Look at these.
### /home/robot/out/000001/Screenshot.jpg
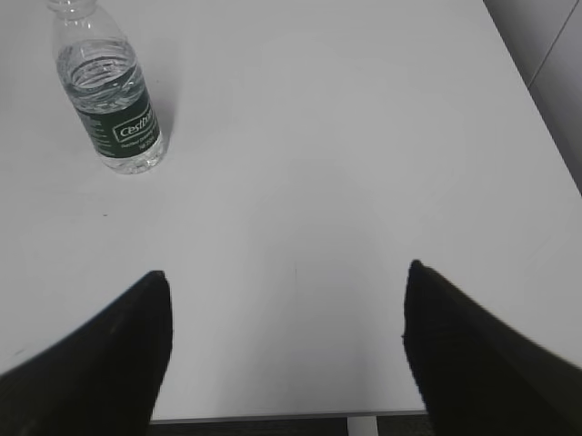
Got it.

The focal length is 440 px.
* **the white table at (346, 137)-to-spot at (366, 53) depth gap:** 8 cm.
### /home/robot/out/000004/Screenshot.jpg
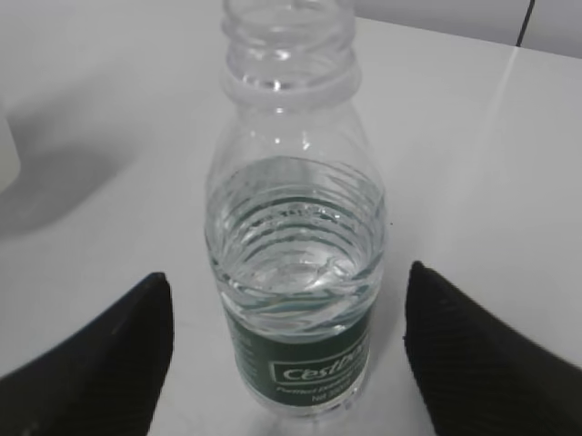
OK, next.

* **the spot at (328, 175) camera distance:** 32 cm.
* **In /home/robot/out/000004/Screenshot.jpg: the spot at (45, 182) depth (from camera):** 33 cm.
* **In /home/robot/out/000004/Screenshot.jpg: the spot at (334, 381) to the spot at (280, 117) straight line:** 25 cm.
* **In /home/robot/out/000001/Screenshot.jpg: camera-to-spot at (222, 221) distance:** 39 cm.
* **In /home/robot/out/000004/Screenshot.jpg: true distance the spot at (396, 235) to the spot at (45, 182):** 25 cm.
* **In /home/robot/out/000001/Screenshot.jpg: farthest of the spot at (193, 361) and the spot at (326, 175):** The spot at (326, 175).
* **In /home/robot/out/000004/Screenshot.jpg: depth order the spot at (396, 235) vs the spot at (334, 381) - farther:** The spot at (396, 235).
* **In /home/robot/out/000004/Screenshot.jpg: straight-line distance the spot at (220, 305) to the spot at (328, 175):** 12 cm.
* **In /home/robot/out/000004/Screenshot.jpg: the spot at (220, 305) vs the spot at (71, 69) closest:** The spot at (220, 305).
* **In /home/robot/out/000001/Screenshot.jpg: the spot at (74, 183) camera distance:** 41 cm.
